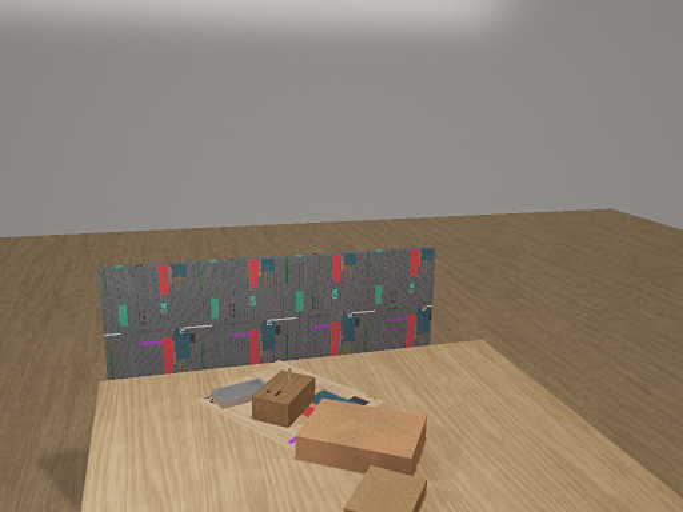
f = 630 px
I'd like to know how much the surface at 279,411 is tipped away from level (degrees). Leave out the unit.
90
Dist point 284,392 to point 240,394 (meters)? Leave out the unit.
0.119
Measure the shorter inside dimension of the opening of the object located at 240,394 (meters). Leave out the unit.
0.040
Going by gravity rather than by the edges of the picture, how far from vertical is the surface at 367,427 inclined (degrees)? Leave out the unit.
90
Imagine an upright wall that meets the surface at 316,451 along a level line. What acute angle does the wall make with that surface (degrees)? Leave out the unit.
0
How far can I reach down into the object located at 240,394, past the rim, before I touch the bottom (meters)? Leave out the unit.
0.008
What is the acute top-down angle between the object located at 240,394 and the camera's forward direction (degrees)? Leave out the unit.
58
